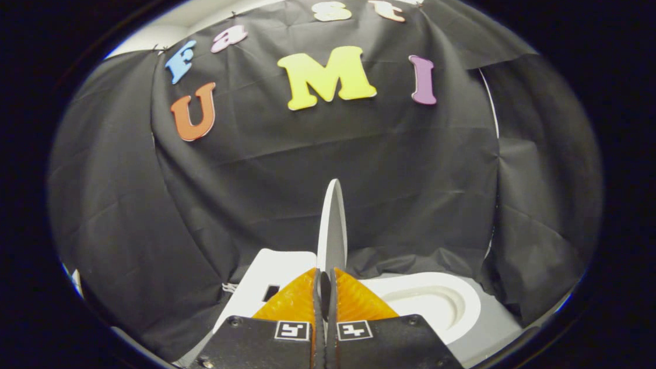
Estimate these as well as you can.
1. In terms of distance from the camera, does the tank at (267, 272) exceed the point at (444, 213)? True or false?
false
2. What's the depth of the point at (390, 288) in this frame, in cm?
about 46.3 cm
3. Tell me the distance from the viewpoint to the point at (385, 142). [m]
about 0.834 m
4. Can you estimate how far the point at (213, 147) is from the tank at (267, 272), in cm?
about 80.5 cm
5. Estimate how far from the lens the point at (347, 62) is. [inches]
about 26.6 in
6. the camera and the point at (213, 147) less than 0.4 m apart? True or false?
false
